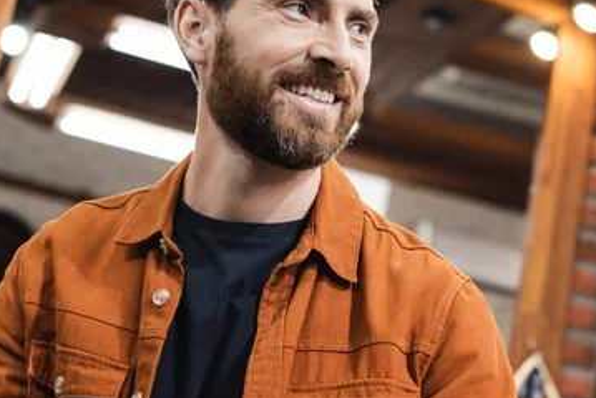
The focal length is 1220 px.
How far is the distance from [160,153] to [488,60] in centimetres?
352

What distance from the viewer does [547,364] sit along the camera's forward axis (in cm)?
317

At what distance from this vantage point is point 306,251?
1.47 meters

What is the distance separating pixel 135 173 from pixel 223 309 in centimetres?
677

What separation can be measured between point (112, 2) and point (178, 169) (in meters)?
3.54

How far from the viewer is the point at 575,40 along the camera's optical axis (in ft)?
11.0

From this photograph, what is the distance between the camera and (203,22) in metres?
1.64

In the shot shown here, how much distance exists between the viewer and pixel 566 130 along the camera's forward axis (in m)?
3.29

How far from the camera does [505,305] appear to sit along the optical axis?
27.7 ft

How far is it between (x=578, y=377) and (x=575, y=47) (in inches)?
35.7

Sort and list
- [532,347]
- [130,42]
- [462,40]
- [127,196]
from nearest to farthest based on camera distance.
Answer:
1. [127,196]
2. [532,347]
3. [462,40]
4. [130,42]

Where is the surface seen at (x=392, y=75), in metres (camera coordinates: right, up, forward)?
(0.37, 0.49, 4.80)

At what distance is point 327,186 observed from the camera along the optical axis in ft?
5.11

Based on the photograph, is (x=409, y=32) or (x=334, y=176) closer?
(x=334, y=176)

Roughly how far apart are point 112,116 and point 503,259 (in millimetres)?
2935

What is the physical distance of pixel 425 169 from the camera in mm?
6750

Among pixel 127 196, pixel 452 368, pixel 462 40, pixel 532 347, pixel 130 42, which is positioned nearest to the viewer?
pixel 452 368

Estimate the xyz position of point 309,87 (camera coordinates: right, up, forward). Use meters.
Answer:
(0.01, 0.14, 1.47)

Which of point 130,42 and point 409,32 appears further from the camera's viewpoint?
point 130,42

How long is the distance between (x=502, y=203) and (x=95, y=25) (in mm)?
3009

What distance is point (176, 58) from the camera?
5.67 m

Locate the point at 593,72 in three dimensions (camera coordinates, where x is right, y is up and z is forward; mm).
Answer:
(821, 353, 3350)

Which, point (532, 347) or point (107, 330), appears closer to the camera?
point (107, 330)
